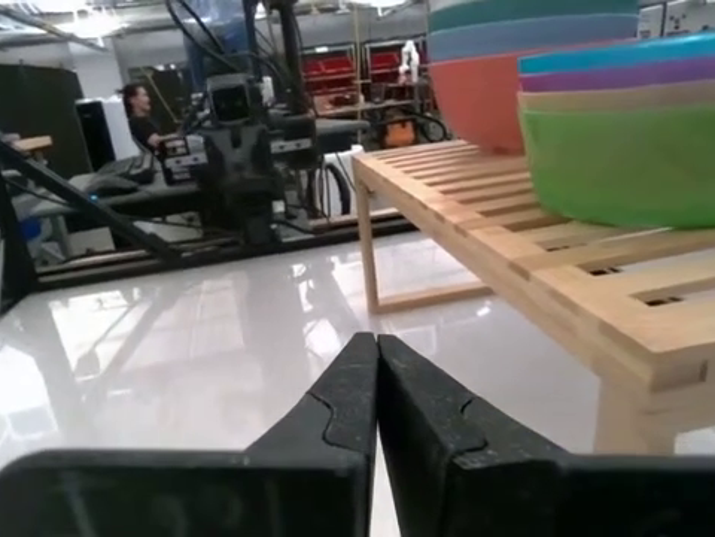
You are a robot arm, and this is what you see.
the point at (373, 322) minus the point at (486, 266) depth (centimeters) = 32.4
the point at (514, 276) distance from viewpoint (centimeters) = 18.6
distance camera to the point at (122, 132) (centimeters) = 221.8
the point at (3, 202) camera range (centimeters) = 69.6
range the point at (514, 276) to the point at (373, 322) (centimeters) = 35.2
